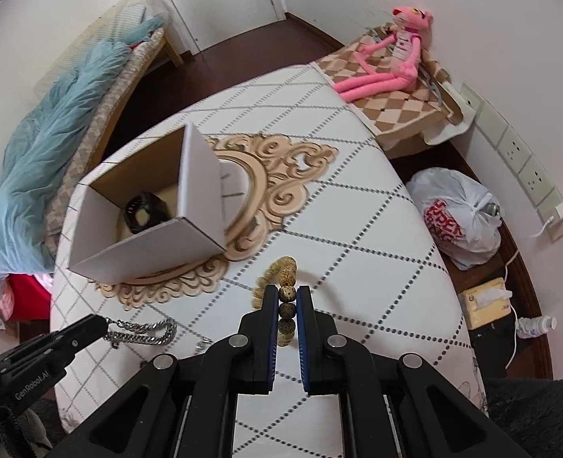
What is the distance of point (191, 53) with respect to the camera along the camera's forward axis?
178.6 centimetres

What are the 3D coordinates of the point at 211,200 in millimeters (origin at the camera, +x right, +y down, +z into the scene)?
(-66, -26, 225)

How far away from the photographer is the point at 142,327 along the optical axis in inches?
8.48

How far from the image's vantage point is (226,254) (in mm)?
226

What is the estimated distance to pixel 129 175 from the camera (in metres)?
0.260

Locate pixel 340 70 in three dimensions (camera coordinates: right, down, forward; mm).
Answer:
(190, -517, 660)

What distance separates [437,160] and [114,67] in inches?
54.21

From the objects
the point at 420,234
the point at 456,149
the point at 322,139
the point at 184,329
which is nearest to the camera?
the point at 420,234

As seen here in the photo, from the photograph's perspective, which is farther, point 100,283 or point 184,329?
point 100,283

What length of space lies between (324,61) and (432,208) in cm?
60.2

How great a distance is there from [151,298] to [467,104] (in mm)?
776

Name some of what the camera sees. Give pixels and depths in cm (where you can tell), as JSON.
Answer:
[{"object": "white plastic bag", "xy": [459, 215], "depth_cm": 42.1}, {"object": "pink plush toy", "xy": [388, 60]}, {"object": "tissue box", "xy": [487, 304], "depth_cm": 40.1}, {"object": "tan beaded bracelet", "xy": [284, 274]}, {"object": "blue blanket", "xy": [50, 151]}]

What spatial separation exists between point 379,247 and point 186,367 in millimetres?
169

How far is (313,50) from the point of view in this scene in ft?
4.041

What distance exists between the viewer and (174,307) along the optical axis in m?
0.217

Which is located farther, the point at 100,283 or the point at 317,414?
the point at 100,283

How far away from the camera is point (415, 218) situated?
191 mm

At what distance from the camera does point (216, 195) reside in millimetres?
239
